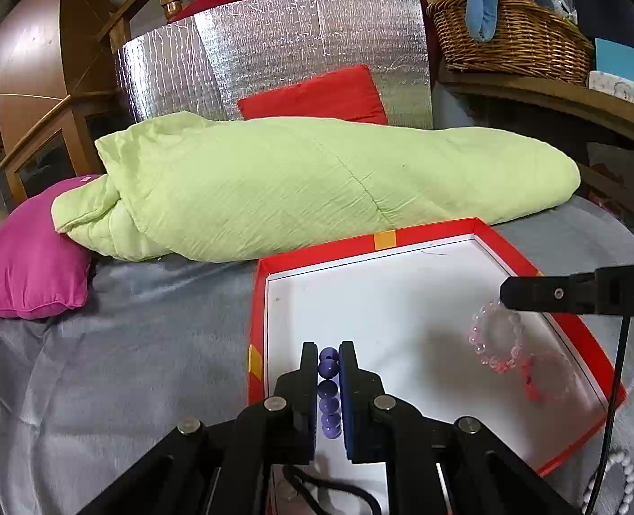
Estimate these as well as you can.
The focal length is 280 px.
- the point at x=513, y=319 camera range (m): 0.14
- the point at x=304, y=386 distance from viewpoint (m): 0.09
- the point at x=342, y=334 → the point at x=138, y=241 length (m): 0.28
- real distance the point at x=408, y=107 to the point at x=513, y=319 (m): 0.87
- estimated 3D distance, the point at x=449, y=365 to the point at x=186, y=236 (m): 0.30
